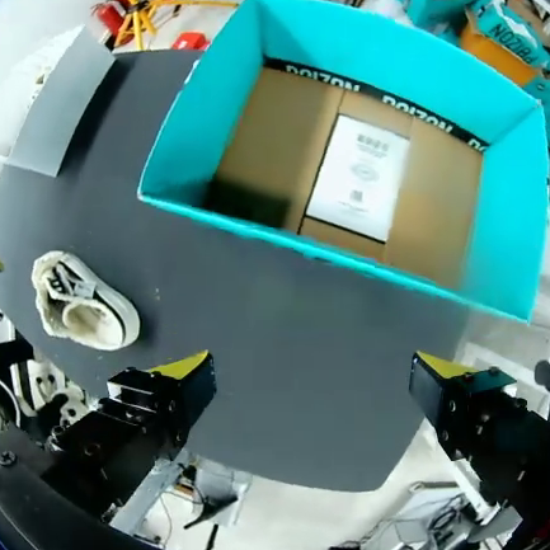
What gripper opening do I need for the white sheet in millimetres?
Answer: 111
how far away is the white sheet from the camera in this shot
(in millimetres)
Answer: 353
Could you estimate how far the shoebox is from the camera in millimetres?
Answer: 281
